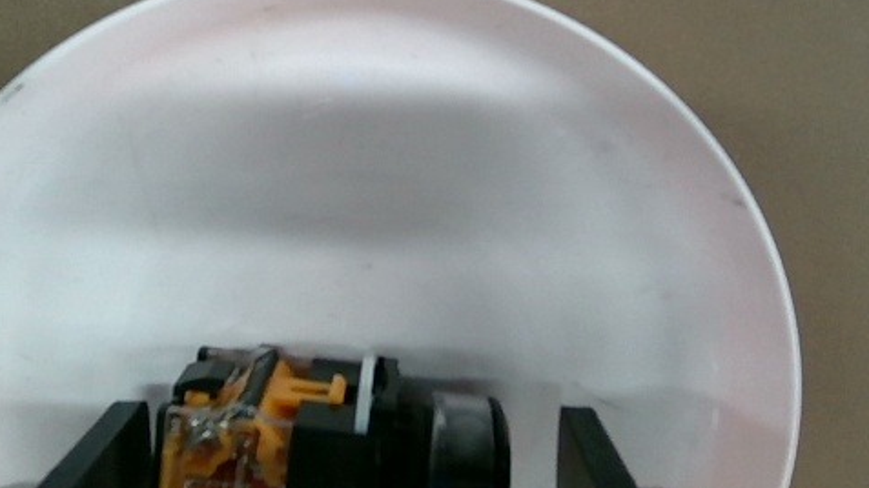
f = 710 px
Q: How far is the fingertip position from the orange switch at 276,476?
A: 3.4 cm
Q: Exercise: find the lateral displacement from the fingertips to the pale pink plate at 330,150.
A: 0.5 cm left
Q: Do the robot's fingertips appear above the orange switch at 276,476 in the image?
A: yes
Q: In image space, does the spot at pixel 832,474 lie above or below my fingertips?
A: below
